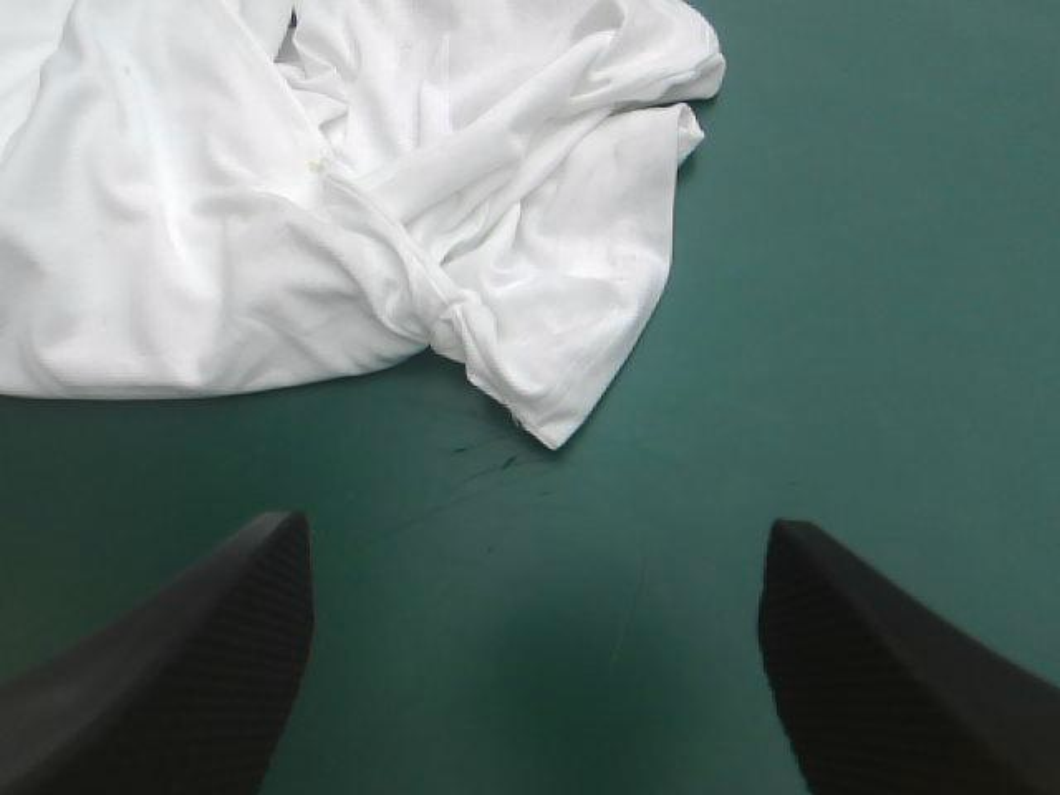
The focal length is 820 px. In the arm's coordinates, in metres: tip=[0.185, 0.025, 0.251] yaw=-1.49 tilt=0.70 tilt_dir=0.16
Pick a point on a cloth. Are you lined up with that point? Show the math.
Cloth: at (244, 211)
Going straight down, the gripper lands at: (559, 615)
Gap right in the picture ≈ -0.120 m
Gap up in the picture ≈ 0.145 m
Picture right, in the arm's axes = (cos(yaw), sin(yaw)) = (cos(-1.49), sin(-1.49)) = (0.081, -0.997)
Picture up, in the arm's axes = (-sin(yaw), cos(yaw)) = (0.997, 0.081)
Move = gap right × picture right + gap up × picture up = -0.120 × (0.081, -0.997) + 0.145 × (0.997, 0.081) = (0.135, 0.131) m
Goal = tip + move = (0.185, 0.025) + (0.135, 0.131) = (0.320, 0.156) m
Distance to move = √(0.135² + 0.131²) = 0.188 m
Lined up (within 0.02 m)? 0.188 ≥ 0.02, so no
